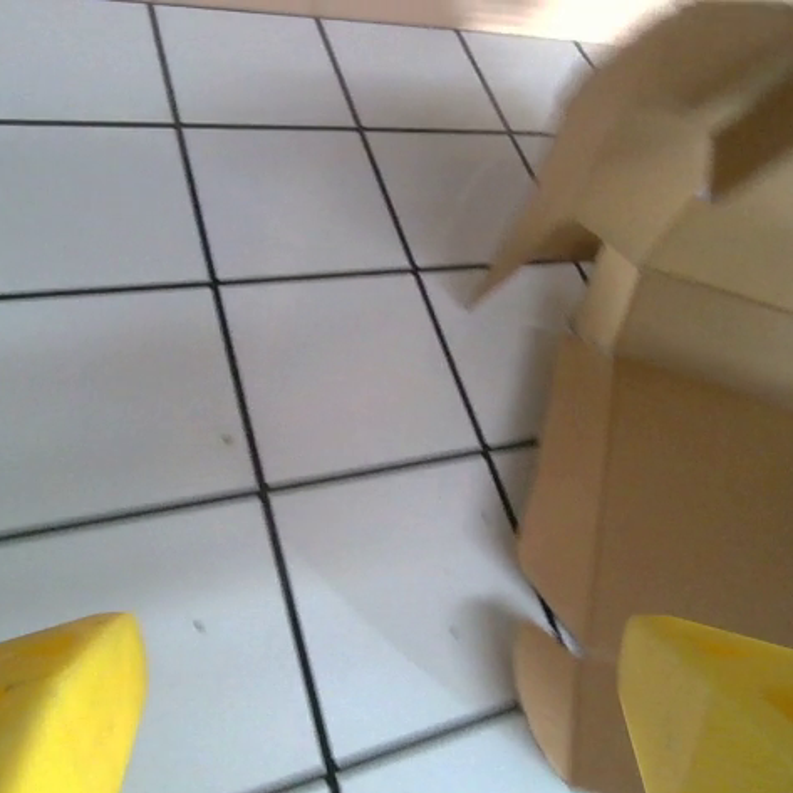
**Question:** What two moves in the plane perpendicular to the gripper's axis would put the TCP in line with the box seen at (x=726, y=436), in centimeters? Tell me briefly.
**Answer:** It's 17.0cm right and 8.3cm down in the gripper's frame.

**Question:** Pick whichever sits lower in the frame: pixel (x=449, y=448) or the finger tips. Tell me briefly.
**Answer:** The finger tips are lower in the frame.

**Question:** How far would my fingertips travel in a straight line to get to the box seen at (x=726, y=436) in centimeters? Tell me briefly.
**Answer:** I estimate 28.4cm.

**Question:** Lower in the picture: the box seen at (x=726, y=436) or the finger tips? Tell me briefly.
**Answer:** The finger tips are lower in the picture.

